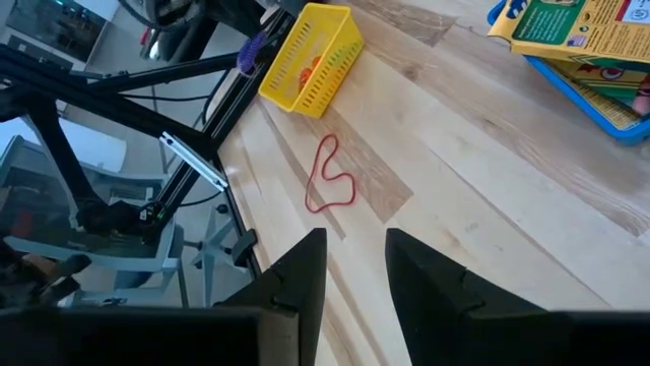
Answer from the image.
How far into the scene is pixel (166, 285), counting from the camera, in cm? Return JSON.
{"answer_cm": 153}

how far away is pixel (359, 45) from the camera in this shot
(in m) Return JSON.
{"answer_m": 0.45}

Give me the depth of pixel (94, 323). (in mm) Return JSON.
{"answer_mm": 35}

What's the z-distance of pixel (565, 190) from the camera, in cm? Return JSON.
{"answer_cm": 25}

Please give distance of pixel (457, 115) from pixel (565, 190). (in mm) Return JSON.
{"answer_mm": 121}

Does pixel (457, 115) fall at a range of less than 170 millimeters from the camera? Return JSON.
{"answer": false}

